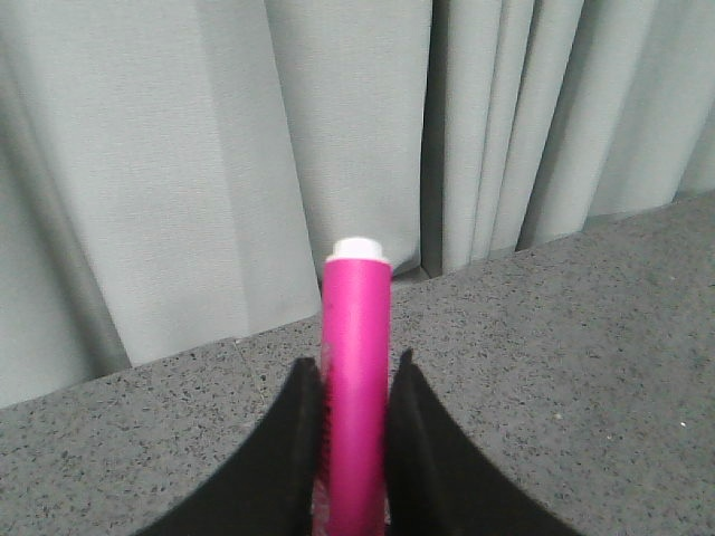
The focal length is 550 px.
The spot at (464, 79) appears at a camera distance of 35.2 centimeters.
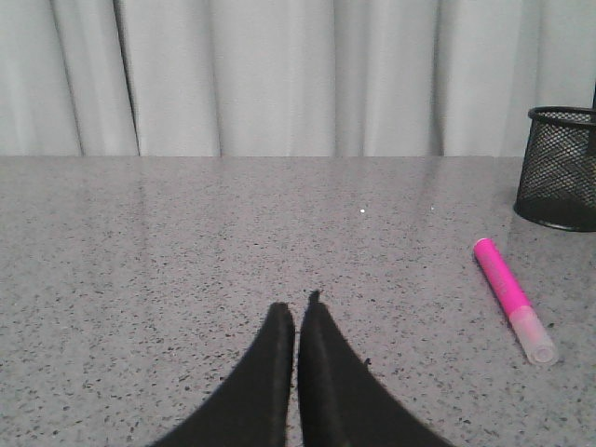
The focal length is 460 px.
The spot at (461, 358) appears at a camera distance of 25.0 centimeters.
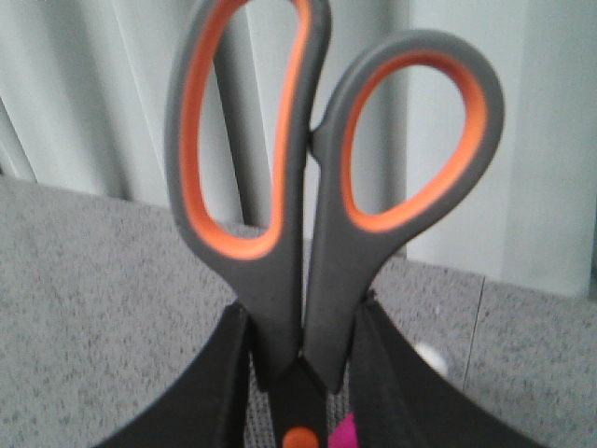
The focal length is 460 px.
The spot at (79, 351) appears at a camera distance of 30.1 centimeters.
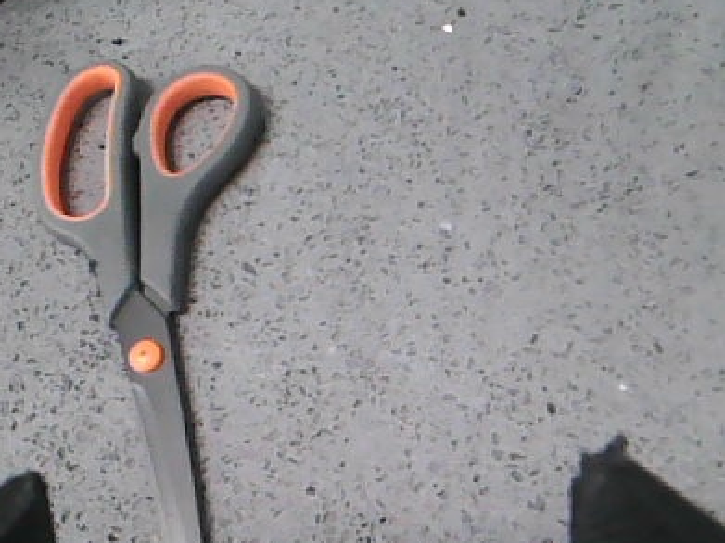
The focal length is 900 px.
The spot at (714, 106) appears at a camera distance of 28.7 centimeters.
